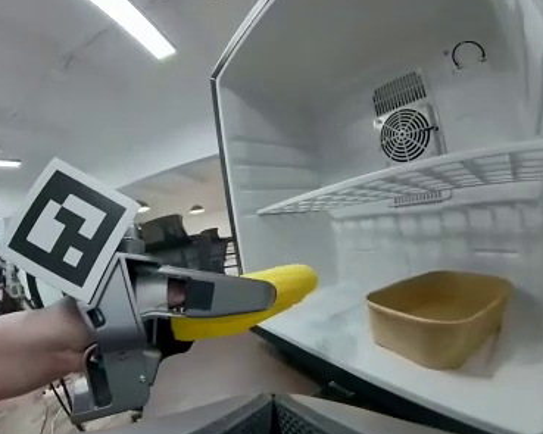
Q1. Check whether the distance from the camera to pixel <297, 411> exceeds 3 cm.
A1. yes

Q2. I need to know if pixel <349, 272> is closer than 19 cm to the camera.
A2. no

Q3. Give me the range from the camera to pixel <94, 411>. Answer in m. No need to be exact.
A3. 0.09 m

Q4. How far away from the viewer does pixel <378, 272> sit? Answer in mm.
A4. 365 mm

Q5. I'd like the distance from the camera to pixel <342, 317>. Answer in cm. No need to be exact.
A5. 29 cm

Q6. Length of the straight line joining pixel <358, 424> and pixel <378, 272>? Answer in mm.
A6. 346 mm

